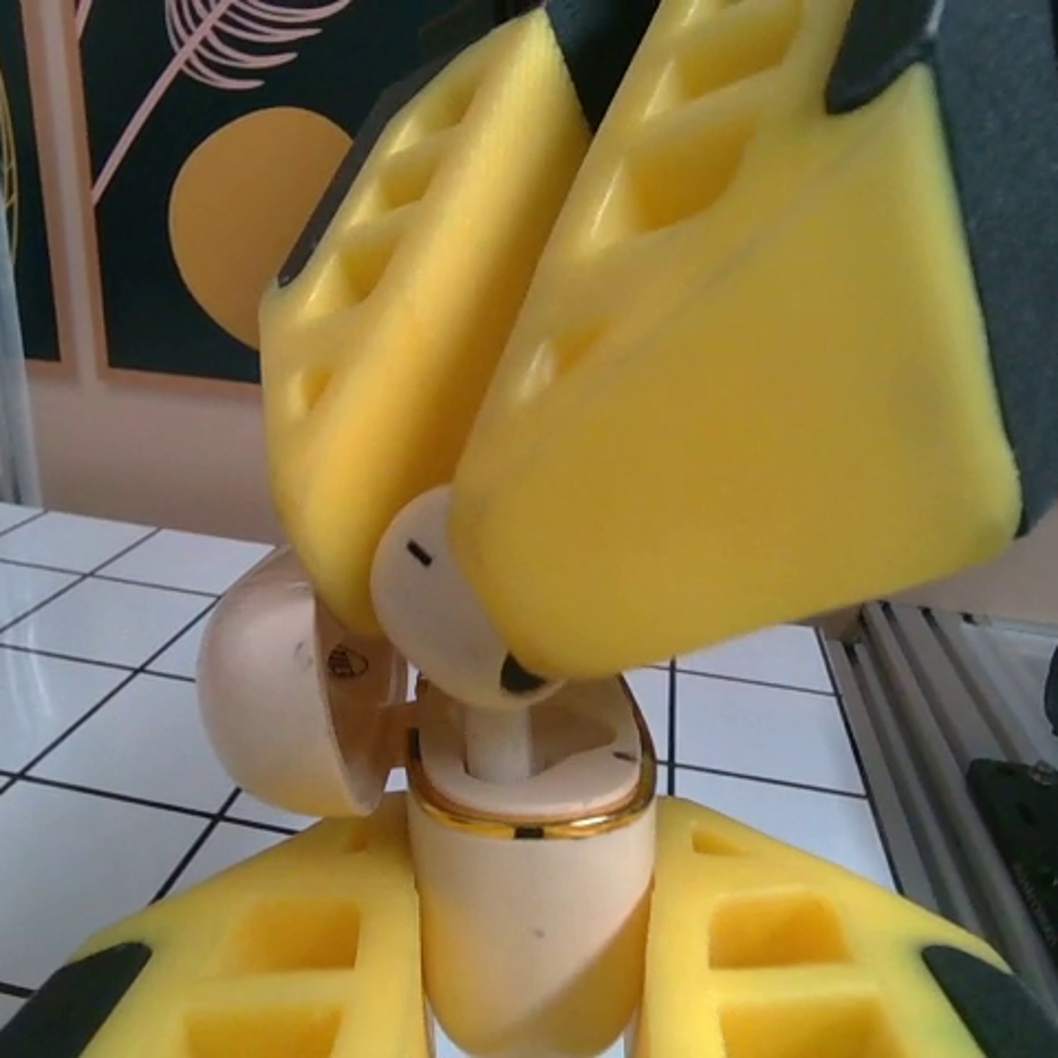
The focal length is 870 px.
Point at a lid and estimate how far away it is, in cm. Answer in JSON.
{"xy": [300, 695], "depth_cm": 6.6}
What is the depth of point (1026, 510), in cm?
6.1
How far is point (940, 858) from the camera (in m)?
0.402
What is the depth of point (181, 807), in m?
0.392
